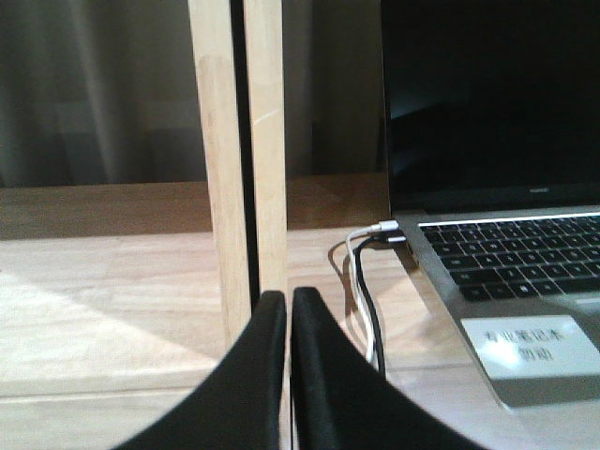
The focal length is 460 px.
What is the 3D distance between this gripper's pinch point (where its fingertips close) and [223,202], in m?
0.141

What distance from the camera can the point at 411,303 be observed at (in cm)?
36.4

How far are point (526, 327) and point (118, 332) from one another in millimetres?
289

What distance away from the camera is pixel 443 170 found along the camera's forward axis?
0.465 m

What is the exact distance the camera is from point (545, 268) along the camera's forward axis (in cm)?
37.9

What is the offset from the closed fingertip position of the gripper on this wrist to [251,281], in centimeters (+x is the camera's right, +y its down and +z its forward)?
(-2.4, 1.7, 16.6)

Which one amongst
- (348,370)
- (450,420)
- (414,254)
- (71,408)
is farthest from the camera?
(414,254)

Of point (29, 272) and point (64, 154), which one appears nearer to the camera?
point (29, 272)

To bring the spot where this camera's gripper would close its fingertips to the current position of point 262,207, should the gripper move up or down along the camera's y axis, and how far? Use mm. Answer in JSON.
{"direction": "up", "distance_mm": 29}

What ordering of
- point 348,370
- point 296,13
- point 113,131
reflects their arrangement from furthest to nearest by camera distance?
point 113,131
point 296,13
point 348,370

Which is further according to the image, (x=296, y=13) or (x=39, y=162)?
(x=39, y=162)

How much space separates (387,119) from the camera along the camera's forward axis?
461 mm

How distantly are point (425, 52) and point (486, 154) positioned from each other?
11.9 cm

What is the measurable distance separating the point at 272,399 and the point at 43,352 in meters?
0.310

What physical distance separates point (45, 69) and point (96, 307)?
0.395 m

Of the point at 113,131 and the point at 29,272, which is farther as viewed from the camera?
the point at 113,131

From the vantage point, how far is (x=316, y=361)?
0.269 feet

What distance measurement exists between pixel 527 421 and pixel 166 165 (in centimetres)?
54.4

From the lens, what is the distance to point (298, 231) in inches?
18.31

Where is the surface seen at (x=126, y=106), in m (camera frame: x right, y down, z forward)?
(-0.222, -0.136, 0.632)

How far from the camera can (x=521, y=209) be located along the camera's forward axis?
46.5 centimetres

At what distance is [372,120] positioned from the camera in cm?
64.8

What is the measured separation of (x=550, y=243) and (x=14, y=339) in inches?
17.25

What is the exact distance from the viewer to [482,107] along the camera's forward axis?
462 millimetres

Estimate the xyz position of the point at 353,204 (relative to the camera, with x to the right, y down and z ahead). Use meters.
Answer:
(0.071, -0.001, 0.510)

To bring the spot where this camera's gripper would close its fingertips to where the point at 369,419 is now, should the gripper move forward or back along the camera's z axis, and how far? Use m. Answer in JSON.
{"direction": "back", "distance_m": 0.057}

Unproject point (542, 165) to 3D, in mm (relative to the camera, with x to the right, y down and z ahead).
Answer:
(256, -41, 473)
